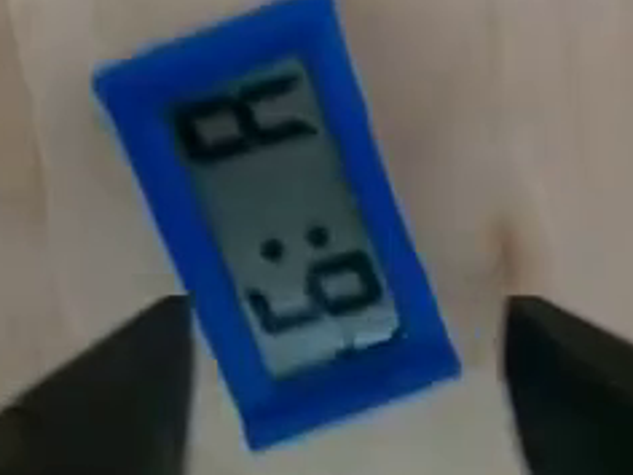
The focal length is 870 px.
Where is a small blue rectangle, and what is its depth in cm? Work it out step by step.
Position in the image: (240, 111)
Edges: (209, 29), (354, 411)
Size in the image = √((354 − 209)² + (411 − 29)²) = 409 px
True size ≈ 5.8 cm
Depth = focal length × true size / size in the image = 870 × 5.8 / 409 = 12.3 cm
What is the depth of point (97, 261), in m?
0.139
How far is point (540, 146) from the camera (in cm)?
13.7
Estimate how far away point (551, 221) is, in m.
0.141
